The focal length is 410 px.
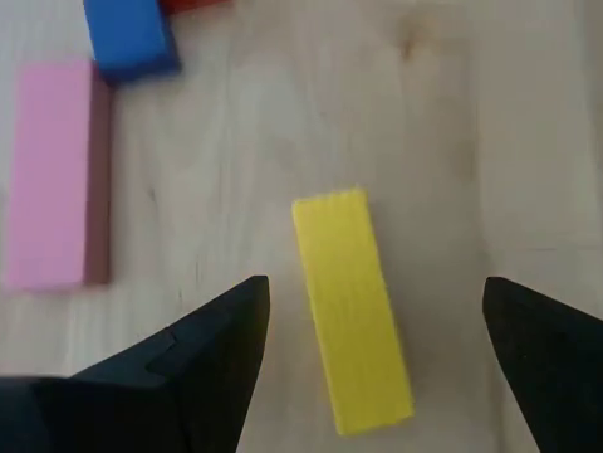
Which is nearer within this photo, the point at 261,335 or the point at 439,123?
the point at 261,335

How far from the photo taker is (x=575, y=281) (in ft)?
0.452

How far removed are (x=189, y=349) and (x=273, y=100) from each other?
10.7cm

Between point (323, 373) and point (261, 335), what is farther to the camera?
point (323, 373)

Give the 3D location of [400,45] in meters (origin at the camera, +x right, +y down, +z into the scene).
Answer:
(0.038, -0.070, 0.155)

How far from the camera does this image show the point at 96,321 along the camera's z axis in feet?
0.455

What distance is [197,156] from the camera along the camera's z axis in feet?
0.486

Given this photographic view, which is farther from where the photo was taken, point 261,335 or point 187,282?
point 187,282

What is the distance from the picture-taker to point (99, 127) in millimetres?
144

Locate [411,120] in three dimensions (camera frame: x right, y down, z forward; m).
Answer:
(0.041, -0.040, 0.149)

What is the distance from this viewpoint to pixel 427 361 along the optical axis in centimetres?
13.4

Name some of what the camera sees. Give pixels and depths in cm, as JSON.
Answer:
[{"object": "blue brick", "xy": [130, 35], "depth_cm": 14.3}, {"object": "long yellow bar", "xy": [351, 308], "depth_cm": 12.4}, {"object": "pink bar", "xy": [52, 176], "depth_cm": 13.5}]

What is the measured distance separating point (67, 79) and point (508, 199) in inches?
6.20

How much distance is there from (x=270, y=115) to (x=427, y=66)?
0.208 ft

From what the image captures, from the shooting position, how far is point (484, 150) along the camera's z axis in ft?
0.482

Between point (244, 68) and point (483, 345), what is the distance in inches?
5.18

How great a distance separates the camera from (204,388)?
0.070 m

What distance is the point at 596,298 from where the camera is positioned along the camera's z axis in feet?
0.447
